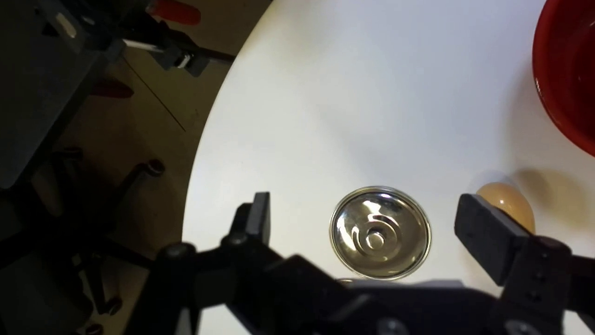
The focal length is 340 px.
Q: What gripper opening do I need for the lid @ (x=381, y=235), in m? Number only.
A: 0.095
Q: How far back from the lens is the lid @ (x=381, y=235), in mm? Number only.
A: 330
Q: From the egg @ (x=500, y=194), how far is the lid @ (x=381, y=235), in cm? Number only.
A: 11.2
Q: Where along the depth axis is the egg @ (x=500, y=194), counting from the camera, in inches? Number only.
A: 10.2
